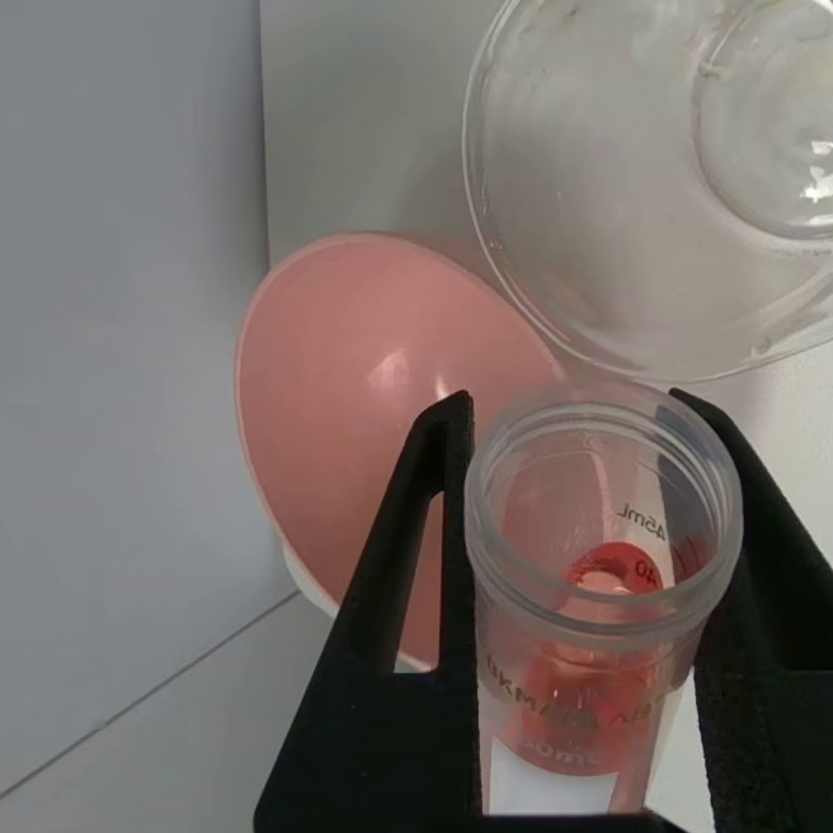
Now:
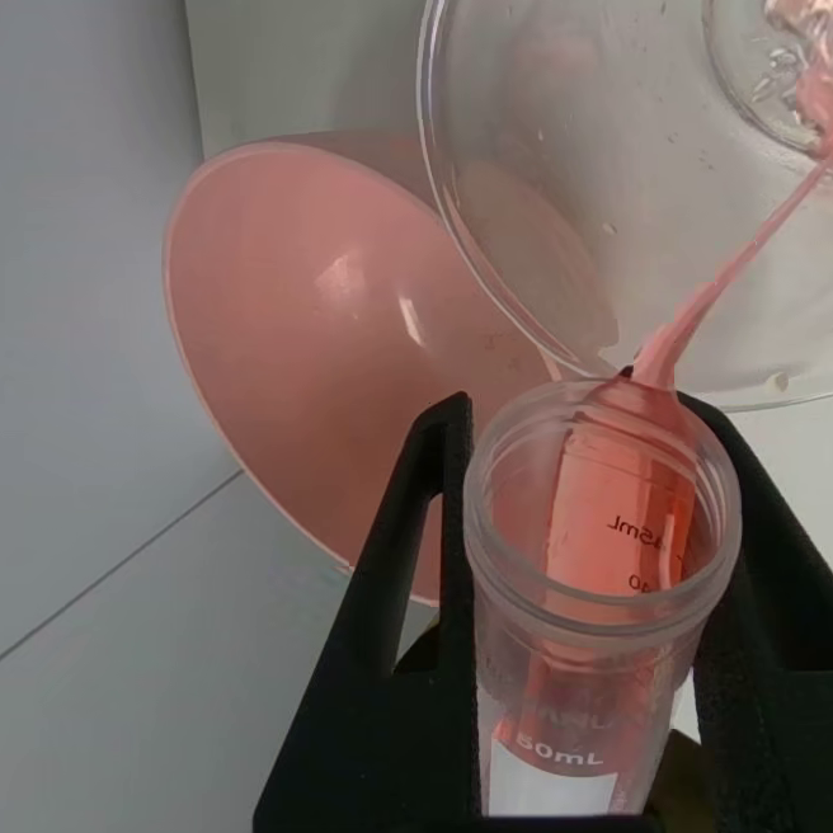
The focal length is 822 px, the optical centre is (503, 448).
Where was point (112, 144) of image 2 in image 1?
[197, 273]
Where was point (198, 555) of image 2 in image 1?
[237, 678]
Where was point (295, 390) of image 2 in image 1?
[344, 481]
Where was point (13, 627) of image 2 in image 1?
[58, 729]
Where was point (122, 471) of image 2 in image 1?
[175, 578]
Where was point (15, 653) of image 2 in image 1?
[57, 758]
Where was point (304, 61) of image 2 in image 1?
[363, 201]
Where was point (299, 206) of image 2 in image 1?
[357, 306]
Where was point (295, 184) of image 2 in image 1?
[356, 282]
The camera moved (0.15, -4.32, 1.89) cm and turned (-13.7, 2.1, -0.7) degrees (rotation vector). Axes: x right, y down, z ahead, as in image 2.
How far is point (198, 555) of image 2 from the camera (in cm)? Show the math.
Same point in image 1: (237, 678)
Lens distortion: small
Without the rotation = (237, 678) rotated by (13.7, -2.1, 0.7) degrees = (212, 474)
Shift in y = 474 − 555 = -81 px
Pixels from centre = 474 − 448 = 26 px
Depth = (focal length × move down − pixels from centre × move ahead) ÷ shift = (822 × (-4.32) − 26 × 1.89) ÷ (-81) = (-3551.04 − 49.14) ÷ (-81) = -3600.18 ÷ (-81) = 44.4 cm
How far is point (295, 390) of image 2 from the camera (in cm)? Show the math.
Same point in image 1: (344, 481)
Lens distortion: small
Without the rotation = (344, 481) rotated by (13.7, -2.1, 0.7) degrees = (310, 279)
Shift in y = 279 − 390 = -111 px
Pixels from centre = 279 − 448 = -169 px
Depth = (focal length × move down − pixels from centre × move ahead) ÷ shift = (822 × (-4.32) − (-169) × 1.89) ÷ (-111) = (-3551.04 − (-319.41)) ÷ (-111) = -3231.63 ÷ (-111) = 29.1 cm
